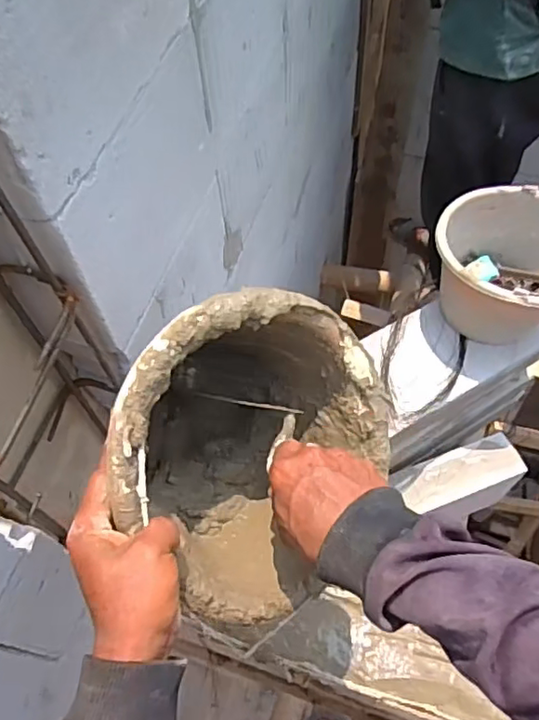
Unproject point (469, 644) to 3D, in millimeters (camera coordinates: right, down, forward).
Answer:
(109, 154, 319)

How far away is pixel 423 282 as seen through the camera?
5.940 feet

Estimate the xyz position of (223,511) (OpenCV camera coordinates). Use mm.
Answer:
(-44, 145, 567)

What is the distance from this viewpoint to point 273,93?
964mm

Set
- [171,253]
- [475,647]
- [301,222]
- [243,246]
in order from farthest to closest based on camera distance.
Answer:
[301,222] > [243,246] > [171,253] > [475,647]

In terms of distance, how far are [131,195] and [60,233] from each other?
0.119 metres

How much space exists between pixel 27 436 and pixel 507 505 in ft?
7.407

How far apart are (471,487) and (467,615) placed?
3.250 feet

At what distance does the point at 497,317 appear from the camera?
115.6 centimetres

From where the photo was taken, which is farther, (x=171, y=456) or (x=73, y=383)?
(x=73, y=383)

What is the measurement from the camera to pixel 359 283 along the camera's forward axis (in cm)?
192.3

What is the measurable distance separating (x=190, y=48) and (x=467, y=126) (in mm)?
722

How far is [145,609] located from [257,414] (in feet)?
0.859

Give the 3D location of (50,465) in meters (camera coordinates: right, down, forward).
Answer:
(-0.266, 0.128, 0.716)

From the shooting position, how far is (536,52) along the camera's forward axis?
104.7cm

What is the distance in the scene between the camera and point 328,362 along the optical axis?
1.679 feet

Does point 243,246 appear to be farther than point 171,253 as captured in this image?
Yes

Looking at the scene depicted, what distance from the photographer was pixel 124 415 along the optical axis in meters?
0.395

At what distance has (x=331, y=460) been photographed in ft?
1.398

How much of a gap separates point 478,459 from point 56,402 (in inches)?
36.61

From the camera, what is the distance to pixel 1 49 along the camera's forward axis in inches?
15.02

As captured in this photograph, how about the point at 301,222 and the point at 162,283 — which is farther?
the point at 301,222

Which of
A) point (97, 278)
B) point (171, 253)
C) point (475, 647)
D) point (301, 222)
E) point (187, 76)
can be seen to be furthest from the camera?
point (301, 222)
